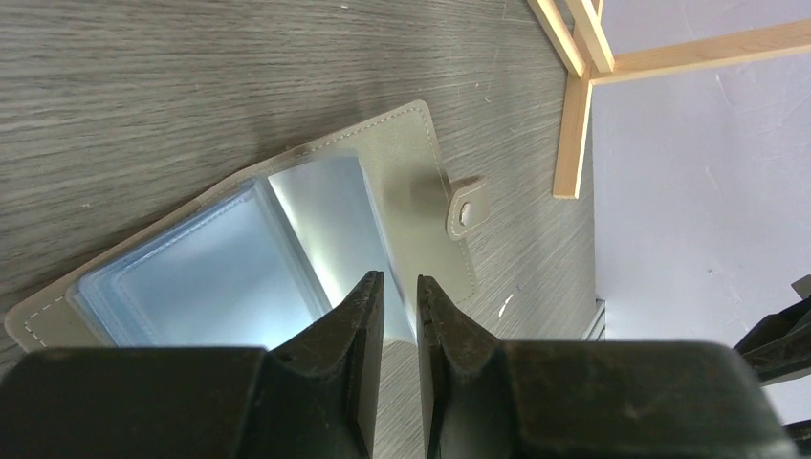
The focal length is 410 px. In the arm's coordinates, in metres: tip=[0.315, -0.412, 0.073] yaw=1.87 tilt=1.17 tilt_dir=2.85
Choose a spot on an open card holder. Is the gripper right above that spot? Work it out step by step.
Open card holder: at (406, 167)
Spot straight below the gripper: (333, 275)
Error right in the picture ≈ 0.020 m
Error up in the picture ≈ 0.044 m
Picture right, in the arm's axes = (cos(yaw), sin(yaw)) = (cos(1.87), sin(1.87)) = (-0.295, 0.956)
Picture up, in the arm's axes = (-sin(yaw), cos(yaw)) = (-0.956, -0.295)
Move = error right × picture right + error up × picture up = 0.020 × (-0.295, 0.956) + 0.044 × (-0.956, -0.295) = (-0.048, 0.006) m
New position = tip + move = (0.315, -0.412) + (-0.048, 0.006) = (0.267, -0.406) m
Distance to move = √((-0.048)² + 0.006²) = 0.048 m
Lined up (within 0.02 m)? 0.048 ≥ 0.02, so no
